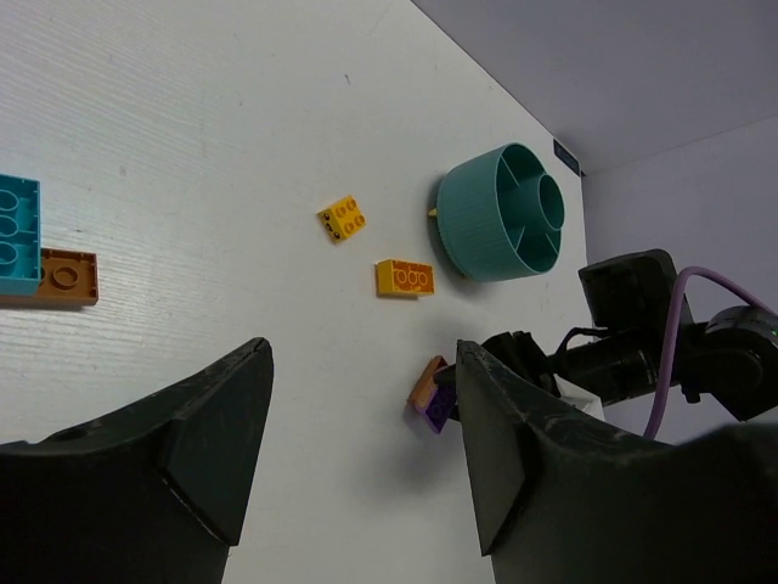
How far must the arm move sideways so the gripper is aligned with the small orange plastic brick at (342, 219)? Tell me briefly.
Maybe 1.2 inches left.
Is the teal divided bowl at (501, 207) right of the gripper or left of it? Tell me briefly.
I'm going with right.
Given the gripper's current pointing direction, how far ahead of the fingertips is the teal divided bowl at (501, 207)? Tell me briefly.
The teal divided bowl at (501, 207) is 12.8 inches ahead.
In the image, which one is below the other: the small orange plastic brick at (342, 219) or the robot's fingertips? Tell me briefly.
The robot's fingertips appear below the small orange plastic brick at (342, 219) in the image.
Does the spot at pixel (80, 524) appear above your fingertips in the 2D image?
No.
